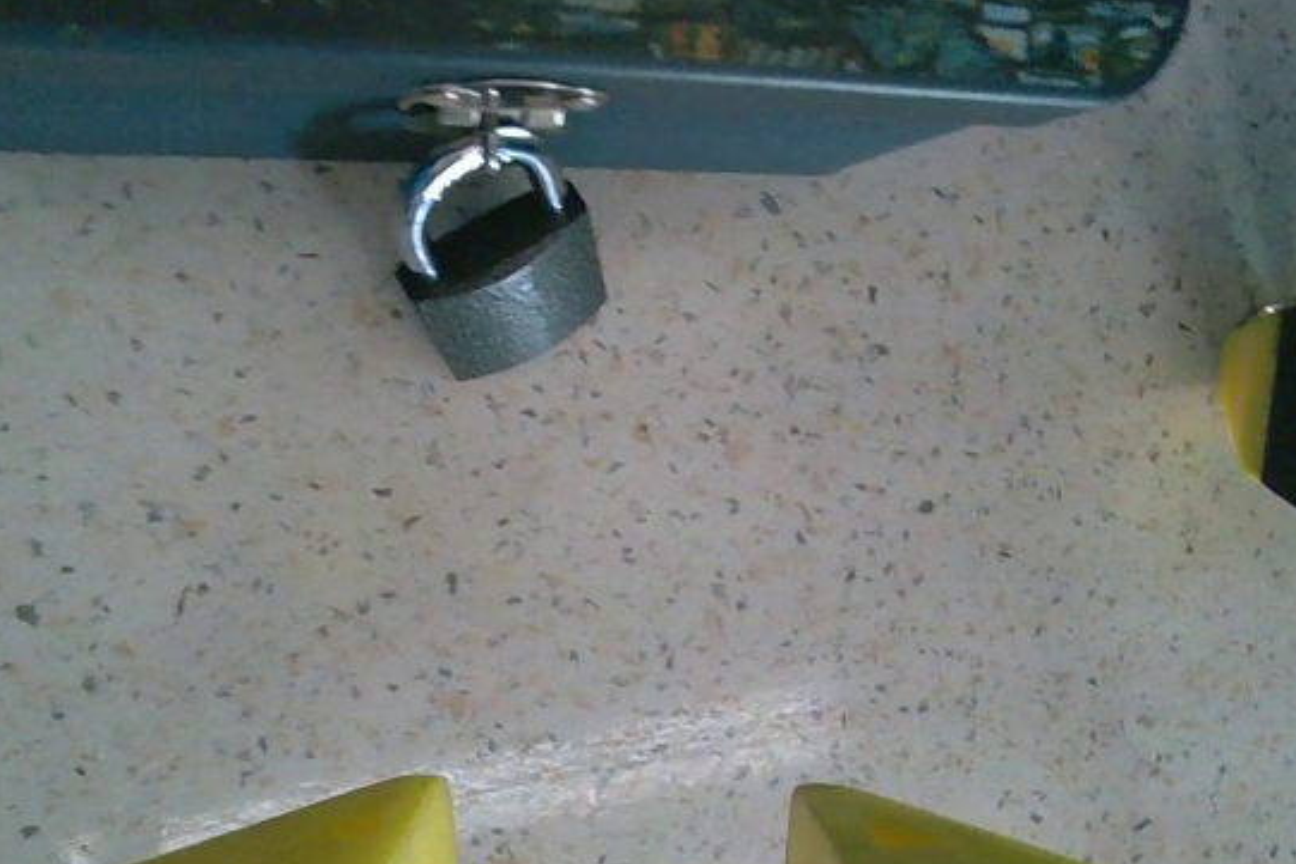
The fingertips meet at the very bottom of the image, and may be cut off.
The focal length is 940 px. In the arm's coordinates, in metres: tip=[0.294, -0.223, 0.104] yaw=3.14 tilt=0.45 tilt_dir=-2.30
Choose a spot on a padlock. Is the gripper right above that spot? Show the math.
Padlock: at (506, 286)
Where the gripper would land: (474, 603)
Offset right in the picture ~ 0.002 m
Offset up in the picture ~ 0.058 m
Picture right, in the arm's axes = (cos(yaw), sin(yaw)) = (cos(3.14), sin(3.14)) = (-1.000, 0.002)
Picture up, in the arm's axes = (-sin(yaw), cos(yaw)) = (-0.002, -1.000)
Move = offset right * picture right + offset up * picture up = 0.002 * (-1.000, 0.002) + 0.058 * (-0.002, -1.000) = (-0.002, -0.058) m
Target = tip + move = (0.294, -0.223) + (-0.002, -0.058) = (0.292, -0.281) m
Distance to move = sqrt((-0.002)**2 + (-0.058)**2) = 0.058 m
Lined up (within 0.02 m)? 0.058 >= 0.02, so no
